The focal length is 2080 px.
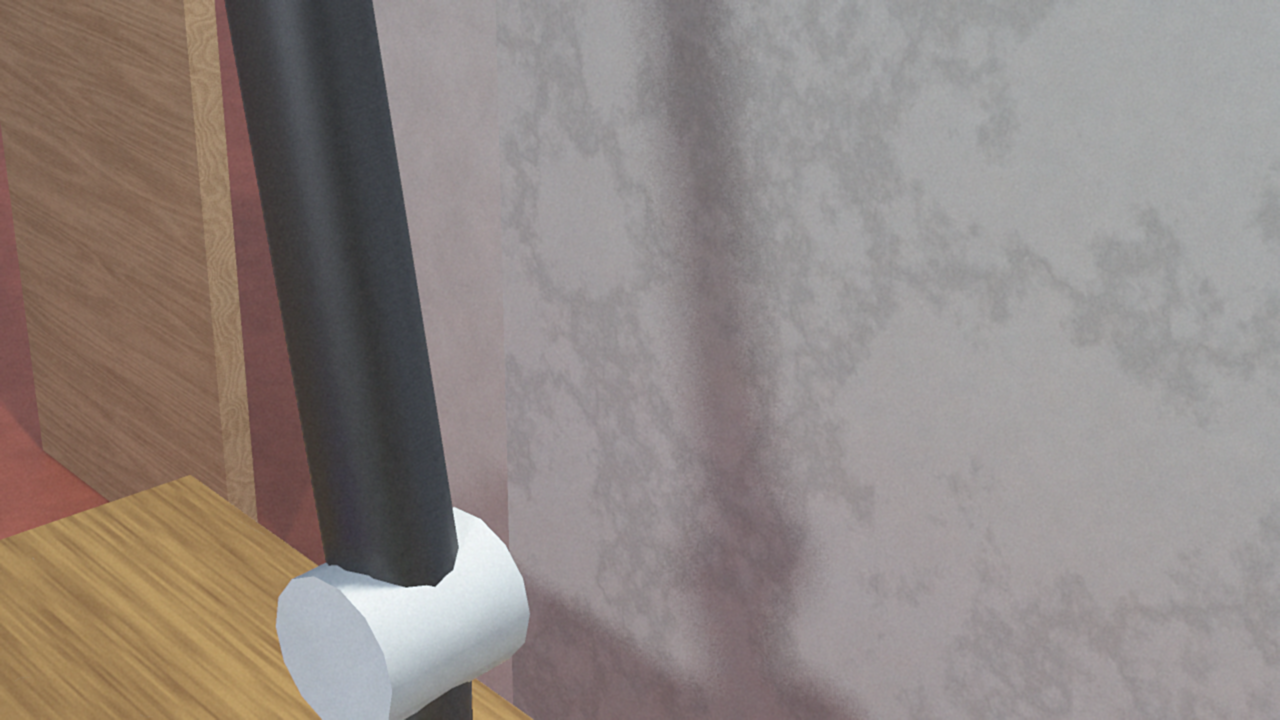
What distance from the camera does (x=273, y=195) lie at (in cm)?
59.2

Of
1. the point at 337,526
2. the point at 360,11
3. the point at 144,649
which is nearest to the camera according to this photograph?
the point at 360,11

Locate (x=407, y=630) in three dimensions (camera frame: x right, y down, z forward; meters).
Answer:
(-0.069, 0.081, 0.619)

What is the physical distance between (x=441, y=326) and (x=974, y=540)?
1.022 meters

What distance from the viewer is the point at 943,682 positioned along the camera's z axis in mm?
1027

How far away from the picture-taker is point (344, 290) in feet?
1.955

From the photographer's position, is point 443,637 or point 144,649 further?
point 144,649

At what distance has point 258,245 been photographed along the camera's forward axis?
3.424 meters

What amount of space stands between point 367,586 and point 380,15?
4.320 feet

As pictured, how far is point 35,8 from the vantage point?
2.387m

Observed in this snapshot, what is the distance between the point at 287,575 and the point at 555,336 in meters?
0.253

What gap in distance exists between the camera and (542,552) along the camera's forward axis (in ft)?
4.189

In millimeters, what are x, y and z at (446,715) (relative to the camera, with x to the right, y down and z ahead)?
(-60, 111, 648)

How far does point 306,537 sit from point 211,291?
42.3 centimetres

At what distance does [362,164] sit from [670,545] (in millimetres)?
613

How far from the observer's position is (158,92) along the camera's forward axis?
2208mm

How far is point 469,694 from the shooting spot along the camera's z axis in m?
0.659

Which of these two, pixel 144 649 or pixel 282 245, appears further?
pixel 144 649

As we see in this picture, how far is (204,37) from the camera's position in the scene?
7.018 ft

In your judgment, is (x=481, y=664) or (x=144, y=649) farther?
(x=144, y=649)

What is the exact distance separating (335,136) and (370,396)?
77 mm

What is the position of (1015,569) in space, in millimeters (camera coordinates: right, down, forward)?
(175, 98, 967)

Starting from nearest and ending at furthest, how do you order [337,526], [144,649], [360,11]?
[360,11] < [337,526] < [144,649]
